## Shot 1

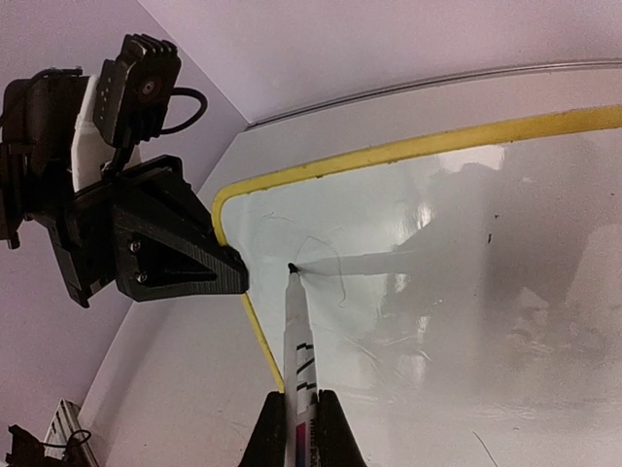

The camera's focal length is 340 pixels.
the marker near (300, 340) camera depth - 10.8 cm
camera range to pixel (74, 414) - 46.9 cm
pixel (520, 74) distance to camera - 34.4 cm
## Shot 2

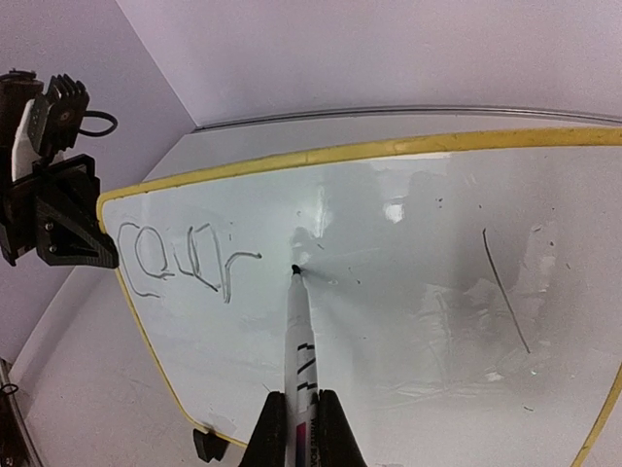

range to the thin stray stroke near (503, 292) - 11.0 cm
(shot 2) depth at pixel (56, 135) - 17.8 cm
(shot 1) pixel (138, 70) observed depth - 12.6 cm
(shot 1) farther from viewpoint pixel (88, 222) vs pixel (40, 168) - pixel (40, 168)
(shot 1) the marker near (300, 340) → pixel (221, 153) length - 69.8 cm
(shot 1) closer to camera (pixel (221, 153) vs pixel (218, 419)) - pixel (218, 419)
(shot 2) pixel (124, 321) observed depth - 42.1 cm
